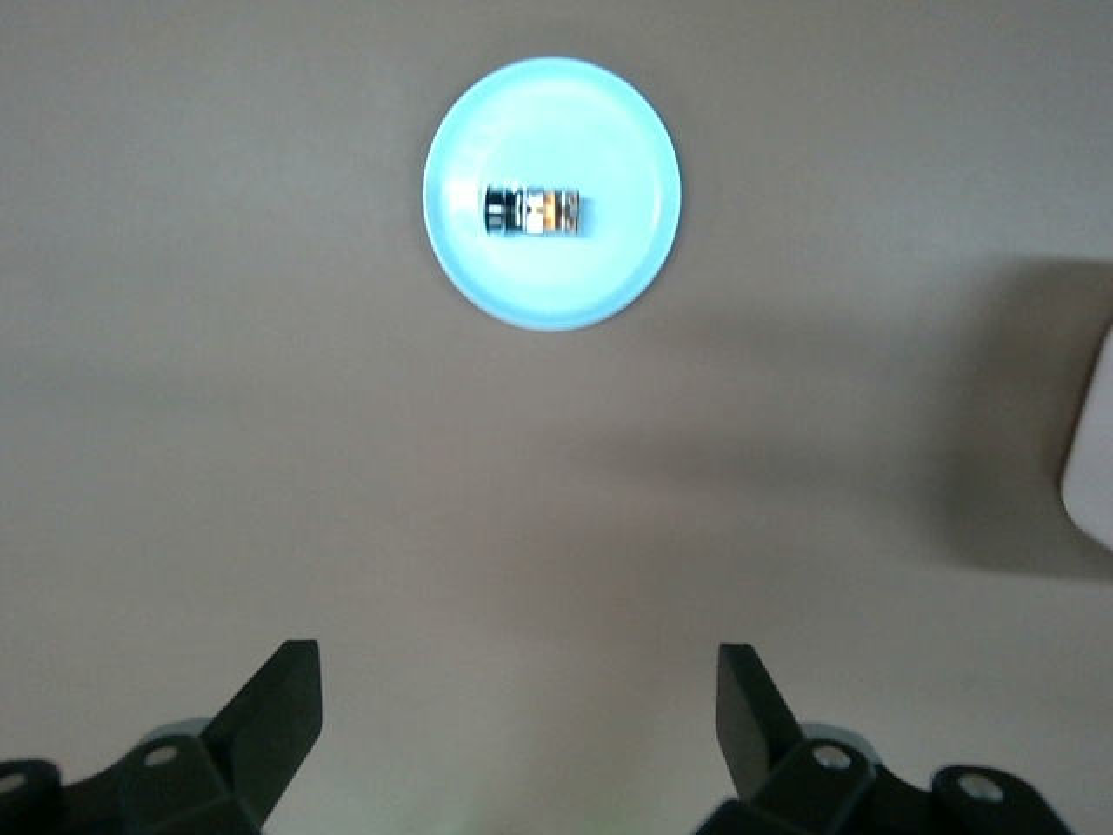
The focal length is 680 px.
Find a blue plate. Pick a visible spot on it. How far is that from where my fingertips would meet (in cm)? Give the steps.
Where the fingertips would meet: pixel (519, 679), depth ≈ 16.4 cm
Blue plate: pixel (609, 280), depth ≈ 50.8 cm
Forward = object depth - fingertip depth = 50.8 - 16.4 = 34.4 cm
Right of the fingertips ≈ 4.6 cm
Down from the fingertips ≈ -17.1 cm
Total distance = √(forward² + right² + down²) = √(34.4² + 4.6² + (-17.1)²) = 38.7 cm
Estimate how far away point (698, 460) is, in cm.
54.9
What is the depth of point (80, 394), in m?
0.55
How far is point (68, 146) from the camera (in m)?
0.50
